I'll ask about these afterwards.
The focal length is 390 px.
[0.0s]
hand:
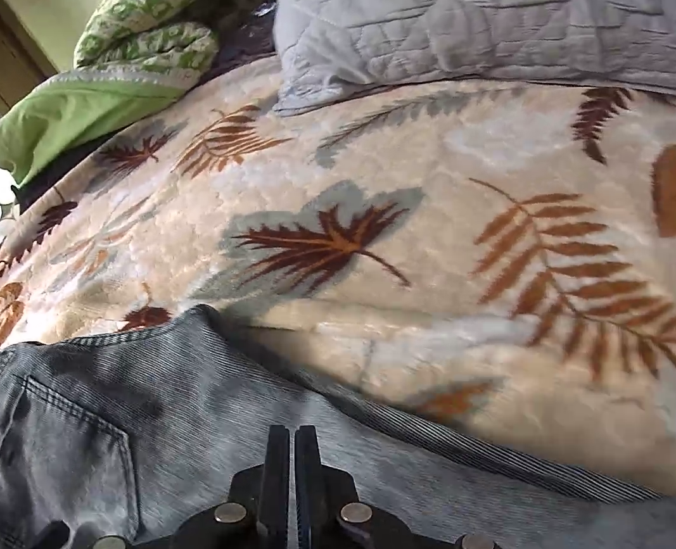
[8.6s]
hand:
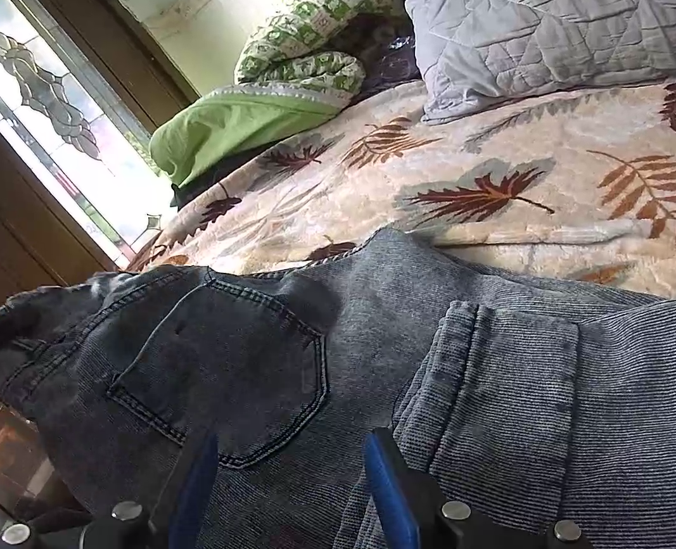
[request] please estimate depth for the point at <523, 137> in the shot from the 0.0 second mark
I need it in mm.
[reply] Somewhere near 285 mm.
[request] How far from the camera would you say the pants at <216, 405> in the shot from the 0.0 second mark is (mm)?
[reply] 177 mm or so.
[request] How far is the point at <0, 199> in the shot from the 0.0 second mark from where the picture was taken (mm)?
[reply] Estimated at 745 mm.
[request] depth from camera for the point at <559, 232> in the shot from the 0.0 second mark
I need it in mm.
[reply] Close to 219 mm.
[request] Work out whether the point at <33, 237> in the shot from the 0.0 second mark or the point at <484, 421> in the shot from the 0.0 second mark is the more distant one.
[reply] The point at <33, 237> in the shot from the 0.0 second mark, by depth.
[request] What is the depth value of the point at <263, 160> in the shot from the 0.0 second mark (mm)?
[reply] 361 mm or so.
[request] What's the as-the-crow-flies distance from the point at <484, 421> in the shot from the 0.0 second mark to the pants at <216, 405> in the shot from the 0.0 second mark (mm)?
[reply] That's roughly 129 mm.
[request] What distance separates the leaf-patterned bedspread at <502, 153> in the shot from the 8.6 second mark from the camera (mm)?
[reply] The leaf-patterned bedspread at <502, 153> in the shot from the 8.6 second mark sits about 347 mm away.
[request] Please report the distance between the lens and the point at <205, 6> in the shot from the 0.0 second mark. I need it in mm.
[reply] 518 mm, roughly.
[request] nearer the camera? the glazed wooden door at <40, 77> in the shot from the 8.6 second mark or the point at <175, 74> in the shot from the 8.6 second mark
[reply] The closer one is the glazed wooden door at <40, 77> in the shot from the 8.6 second mark.
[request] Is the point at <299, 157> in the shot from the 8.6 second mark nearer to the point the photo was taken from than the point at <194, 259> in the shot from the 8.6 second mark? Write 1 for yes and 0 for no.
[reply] 0
